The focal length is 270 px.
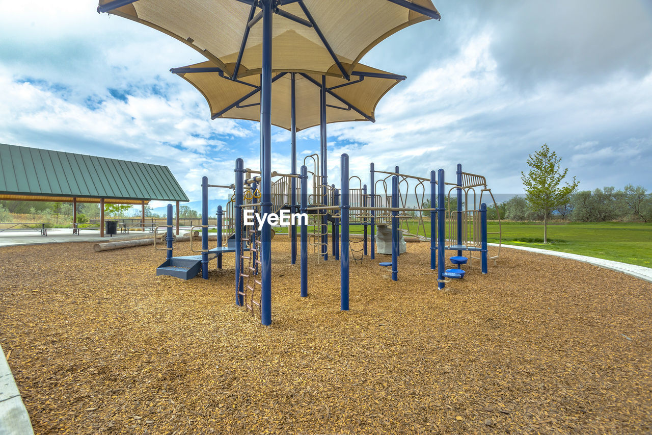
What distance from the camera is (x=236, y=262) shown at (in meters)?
4.53

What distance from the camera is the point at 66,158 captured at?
16.0 metres

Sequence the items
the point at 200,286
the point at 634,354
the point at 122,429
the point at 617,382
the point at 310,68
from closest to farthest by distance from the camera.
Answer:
the point at 122,429 < the point at 617,382 < the point at 634,354 < the point at 200,286 < the point at 310,68

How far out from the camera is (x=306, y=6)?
5281 millimetres

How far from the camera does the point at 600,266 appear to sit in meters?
7.10

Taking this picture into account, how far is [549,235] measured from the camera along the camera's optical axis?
1952 centimetres

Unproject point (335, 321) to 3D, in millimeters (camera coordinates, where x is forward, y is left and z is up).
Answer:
(3691, -138, -1436)

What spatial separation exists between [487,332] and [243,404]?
2.97 meters

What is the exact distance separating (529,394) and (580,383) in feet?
1.97

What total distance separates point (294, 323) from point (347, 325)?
72cm

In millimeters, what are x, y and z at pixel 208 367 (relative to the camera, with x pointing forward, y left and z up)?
(2551, 1127, -1442)

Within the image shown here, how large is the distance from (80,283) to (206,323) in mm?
4138

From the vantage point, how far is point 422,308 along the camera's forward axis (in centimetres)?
421

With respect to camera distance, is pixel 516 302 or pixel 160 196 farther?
pixel 160 196

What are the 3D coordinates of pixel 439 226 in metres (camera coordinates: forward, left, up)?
(6.02, -2.57, -0.20)

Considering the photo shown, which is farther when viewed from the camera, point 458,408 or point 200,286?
point 200,286

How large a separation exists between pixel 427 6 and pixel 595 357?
217 inches

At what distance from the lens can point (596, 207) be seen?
22.0 m

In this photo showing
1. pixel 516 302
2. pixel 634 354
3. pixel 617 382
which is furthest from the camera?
pixel 516 302

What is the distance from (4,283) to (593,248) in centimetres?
2044

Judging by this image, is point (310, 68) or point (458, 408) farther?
point (310, 68)

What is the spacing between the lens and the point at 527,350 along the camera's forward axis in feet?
9.53

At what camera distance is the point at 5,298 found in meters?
4.70
